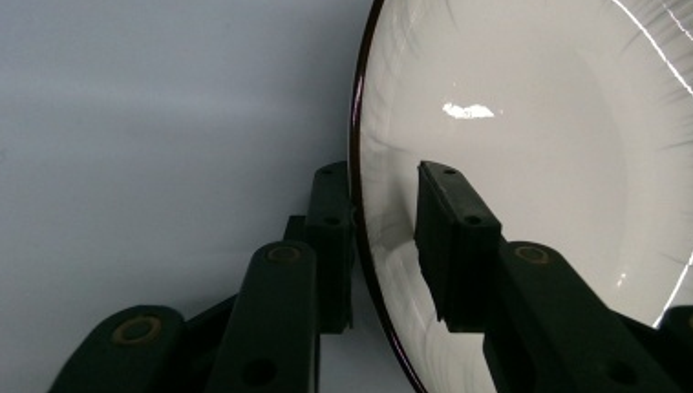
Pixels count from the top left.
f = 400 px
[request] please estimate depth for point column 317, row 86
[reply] 11.1 centimeters
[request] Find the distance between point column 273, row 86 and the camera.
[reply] 10.6 centimeters
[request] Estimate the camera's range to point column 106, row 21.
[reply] 9.1 centimeters
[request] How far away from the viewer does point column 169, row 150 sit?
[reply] 9.5 centimeters
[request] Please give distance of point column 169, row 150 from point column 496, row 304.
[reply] 7.9 centimeters
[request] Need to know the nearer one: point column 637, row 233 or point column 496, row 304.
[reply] Point column 496, row 304
